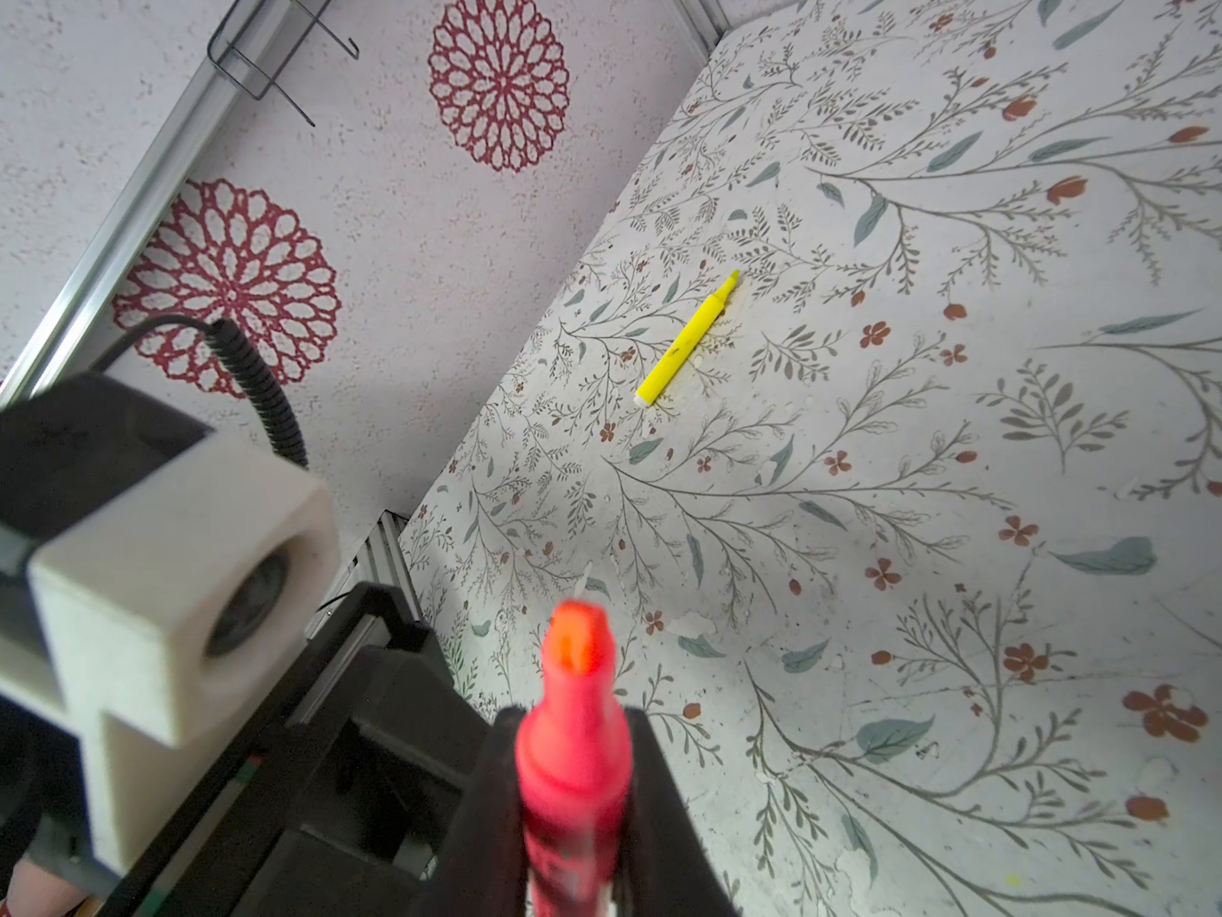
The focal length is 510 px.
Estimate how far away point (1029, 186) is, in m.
0.277
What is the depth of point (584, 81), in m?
0.633
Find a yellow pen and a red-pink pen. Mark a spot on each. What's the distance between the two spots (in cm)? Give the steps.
Yellow pen: at (697, 326), depth: about 40.2 cm
Red-pink pen: at (575, 759), depth: about 6.7 cm
Offset across the image: about 15.9 cm
Depth offset = 40.2 - 6.7 = 33.5 cm
Distance = sqrt(offset across the image^2 + depth offset^2) = sqrt(15.9^2 + 33.5^2) = 37.1 cm
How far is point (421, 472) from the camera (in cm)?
70.6
